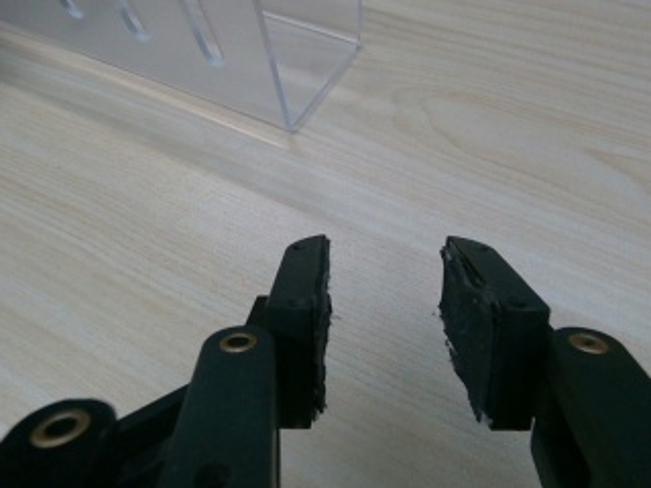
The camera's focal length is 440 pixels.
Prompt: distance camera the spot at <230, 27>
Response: 15.3 cm.

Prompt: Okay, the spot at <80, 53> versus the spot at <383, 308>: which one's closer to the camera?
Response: The spot at <383, 308>.

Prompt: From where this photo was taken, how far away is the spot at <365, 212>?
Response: 16.9 cm.

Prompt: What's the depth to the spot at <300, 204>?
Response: 17.4 cm.

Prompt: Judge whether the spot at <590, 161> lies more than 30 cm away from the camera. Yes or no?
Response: No.

